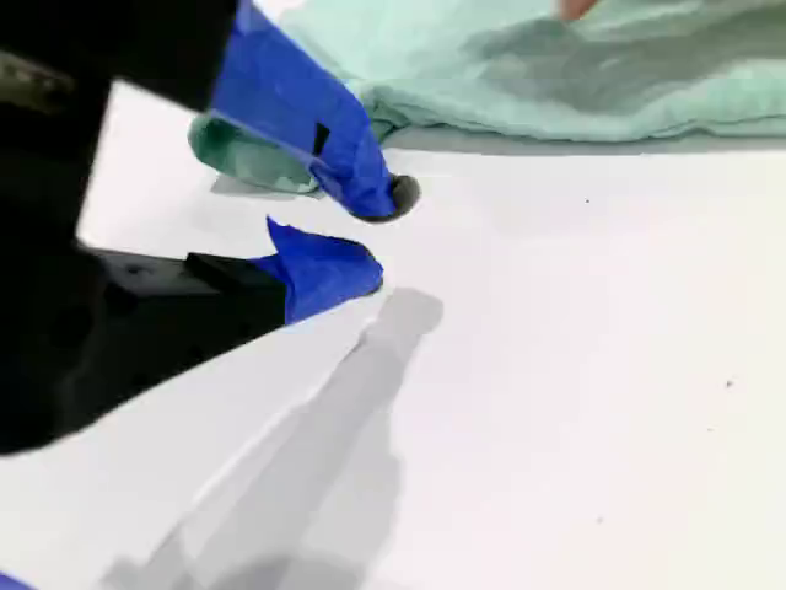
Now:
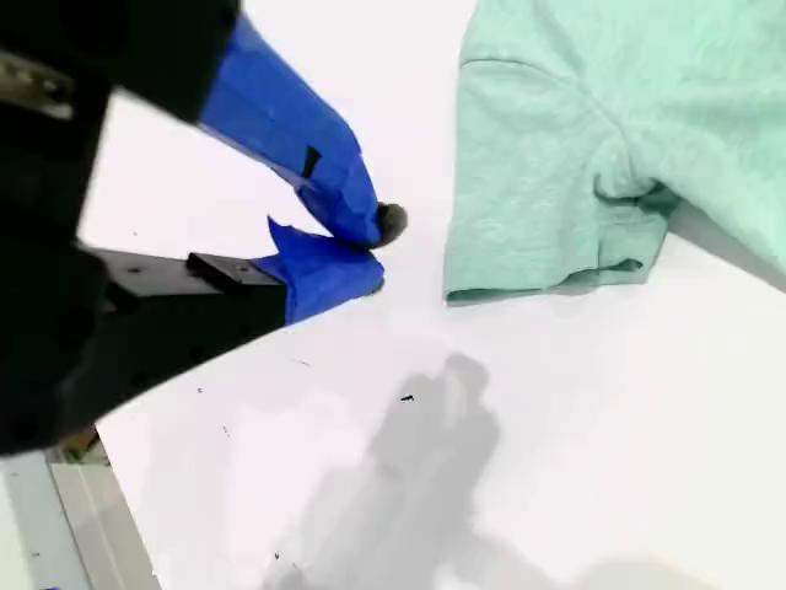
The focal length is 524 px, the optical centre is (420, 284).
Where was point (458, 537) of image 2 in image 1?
[212, 409]
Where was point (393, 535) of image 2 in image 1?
[146, 435]
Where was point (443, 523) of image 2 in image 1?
[199, 404]
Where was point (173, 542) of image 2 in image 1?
out of view
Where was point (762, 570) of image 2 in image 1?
[442, 328]
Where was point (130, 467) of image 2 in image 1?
out of view
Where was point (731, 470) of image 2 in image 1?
[425, 278]
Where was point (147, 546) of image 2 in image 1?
out of view
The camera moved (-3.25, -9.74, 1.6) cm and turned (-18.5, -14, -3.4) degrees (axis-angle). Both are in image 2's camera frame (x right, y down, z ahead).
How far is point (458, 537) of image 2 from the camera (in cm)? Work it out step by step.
In image 1: (212, 409)
Lens distortion: too large to triangulate
Estimated depth ≈ 15.7 cm
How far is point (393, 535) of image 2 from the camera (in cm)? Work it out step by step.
In image 1: (146, 435)
Lens distortion: too large to triangulate
Estimated depth ≈ 16.9 cm
